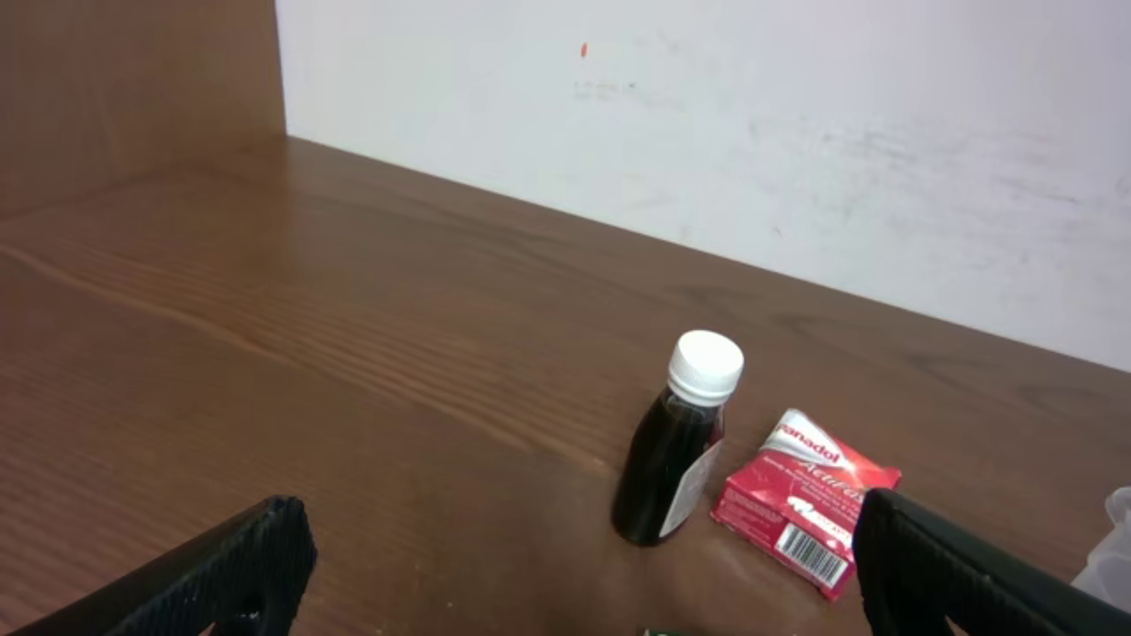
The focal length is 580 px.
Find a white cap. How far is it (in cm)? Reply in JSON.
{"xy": [704, 370], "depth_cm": 23.9}
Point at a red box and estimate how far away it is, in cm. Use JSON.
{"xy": [790, 500], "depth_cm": 28.6}
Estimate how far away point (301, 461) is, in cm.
30.2
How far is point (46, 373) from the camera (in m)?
0.32
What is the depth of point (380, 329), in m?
0.41
